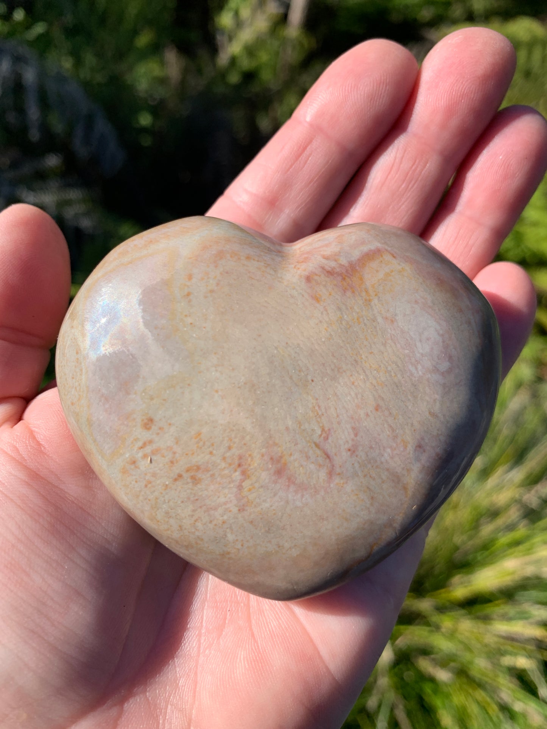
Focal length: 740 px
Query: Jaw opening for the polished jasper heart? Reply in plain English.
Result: To grasp the polished jasper heart, the gripper must open about 0.090 meters.
